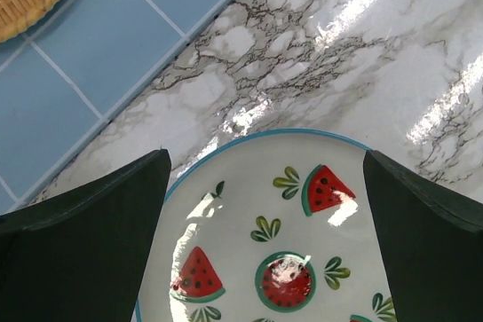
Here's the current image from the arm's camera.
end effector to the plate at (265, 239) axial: 0.005 m
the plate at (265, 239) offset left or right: 0.004 m to the left
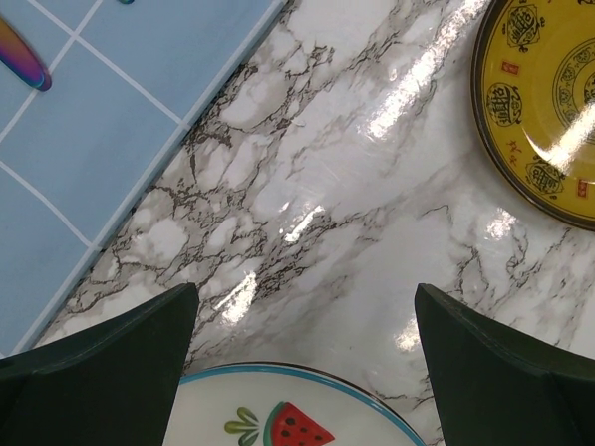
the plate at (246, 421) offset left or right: 0.033 m to the left
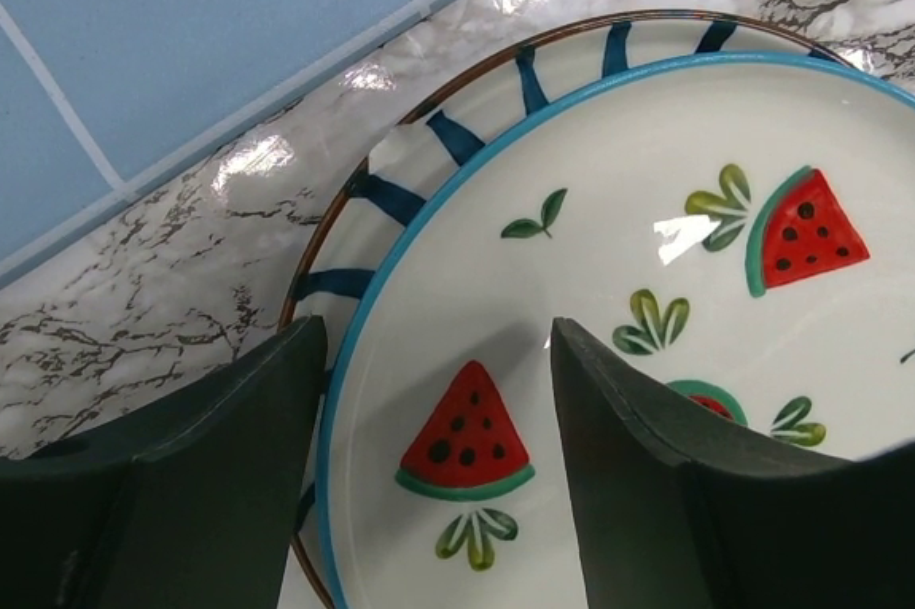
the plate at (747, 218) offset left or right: 0.081 m to the right
